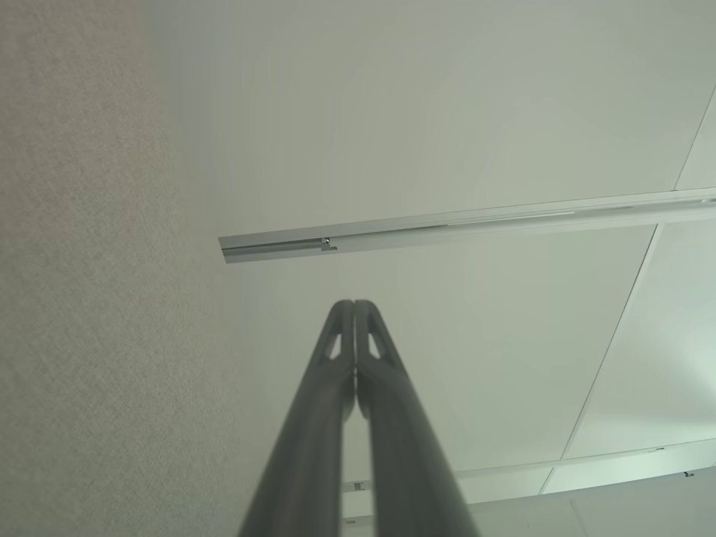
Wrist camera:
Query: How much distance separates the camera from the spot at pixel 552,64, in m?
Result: It's roughly 0.576 metres from the lens.
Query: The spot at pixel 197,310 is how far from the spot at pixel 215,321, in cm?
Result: I get 4.7 centimetres.
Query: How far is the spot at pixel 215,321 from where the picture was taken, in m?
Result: It's roughly 0.363 metres from the lens.
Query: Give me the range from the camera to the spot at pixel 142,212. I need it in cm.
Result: About 24.8 centimetres from the camera.
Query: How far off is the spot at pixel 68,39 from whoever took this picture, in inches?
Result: Close to 7.6 inches.
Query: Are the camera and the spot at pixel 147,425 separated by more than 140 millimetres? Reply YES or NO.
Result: YES
